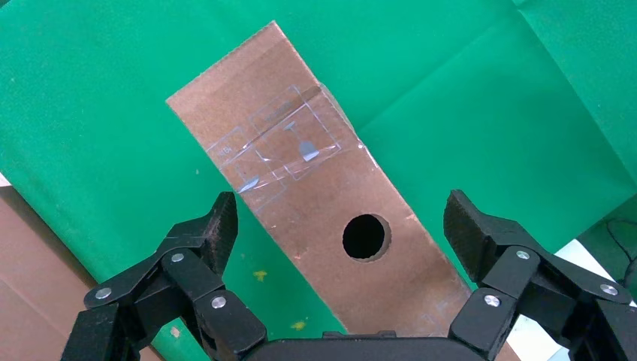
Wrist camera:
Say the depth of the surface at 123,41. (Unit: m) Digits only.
0.33

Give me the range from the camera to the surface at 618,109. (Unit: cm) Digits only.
39

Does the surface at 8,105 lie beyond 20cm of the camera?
yes

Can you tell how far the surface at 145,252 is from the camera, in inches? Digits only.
14

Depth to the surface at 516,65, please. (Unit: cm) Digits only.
37

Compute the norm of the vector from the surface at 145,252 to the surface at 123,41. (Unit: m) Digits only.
0.22

